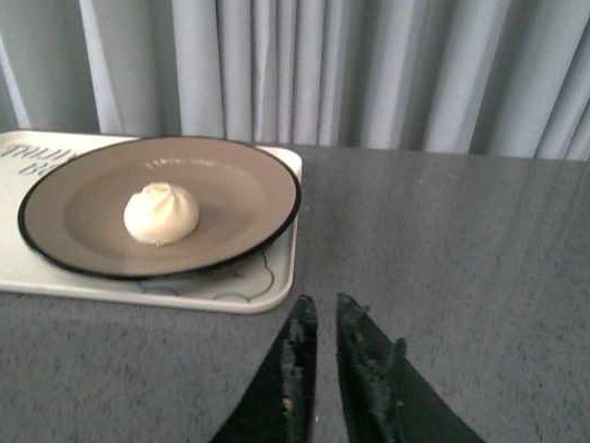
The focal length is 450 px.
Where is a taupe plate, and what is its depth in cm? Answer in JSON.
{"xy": [246, 192], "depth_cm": 41.8}
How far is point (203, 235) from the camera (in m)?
0.370
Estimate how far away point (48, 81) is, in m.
0.585
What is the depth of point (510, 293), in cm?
35.7
